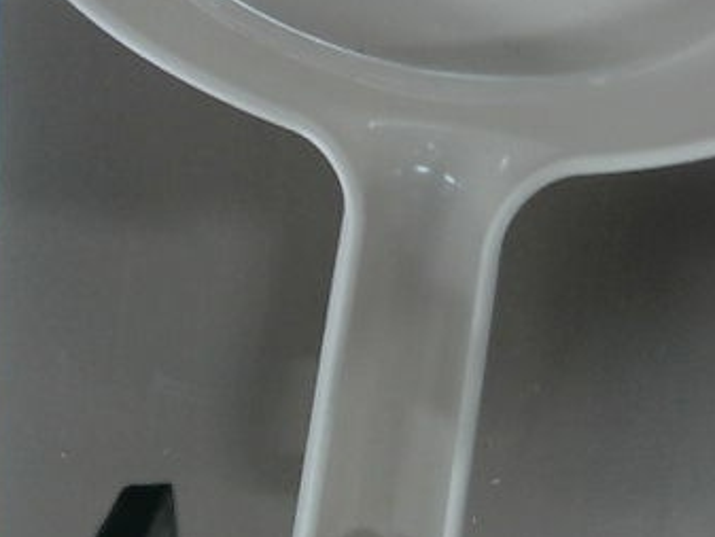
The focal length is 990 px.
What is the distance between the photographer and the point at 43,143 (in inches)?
9.94

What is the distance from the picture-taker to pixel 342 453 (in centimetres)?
19.0

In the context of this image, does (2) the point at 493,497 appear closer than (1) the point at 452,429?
No

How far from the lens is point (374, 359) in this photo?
189mm

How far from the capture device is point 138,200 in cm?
25.5

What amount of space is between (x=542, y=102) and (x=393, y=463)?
0.091 m

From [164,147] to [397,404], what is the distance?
0.101 m

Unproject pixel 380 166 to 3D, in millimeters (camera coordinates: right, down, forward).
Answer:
(5, -20, 191)

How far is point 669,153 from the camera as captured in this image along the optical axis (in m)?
0.178

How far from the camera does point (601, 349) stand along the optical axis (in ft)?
0.859

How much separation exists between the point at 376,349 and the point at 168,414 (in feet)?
0.326

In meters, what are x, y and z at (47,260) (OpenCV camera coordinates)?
(-0.080, -0.002, 0.260)

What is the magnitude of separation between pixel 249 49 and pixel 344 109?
1.45 inches

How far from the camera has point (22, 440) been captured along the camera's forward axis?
0.892ft

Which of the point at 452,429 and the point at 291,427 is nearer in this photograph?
the point at 452,429

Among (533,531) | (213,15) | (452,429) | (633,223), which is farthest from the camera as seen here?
(533,531)

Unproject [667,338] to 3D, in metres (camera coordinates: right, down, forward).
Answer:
(0.082, 0.019, 0.261)

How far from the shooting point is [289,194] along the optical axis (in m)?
0.254

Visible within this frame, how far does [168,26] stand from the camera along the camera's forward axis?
0.198 m

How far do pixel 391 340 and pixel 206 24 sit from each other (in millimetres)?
86

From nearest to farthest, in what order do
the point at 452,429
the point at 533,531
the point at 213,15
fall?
the point at 452,429 → the point at 213,15 → the point at 533,531

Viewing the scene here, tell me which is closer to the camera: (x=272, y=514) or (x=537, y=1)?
(x=537, y=1)

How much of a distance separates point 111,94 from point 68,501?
0.367 ft
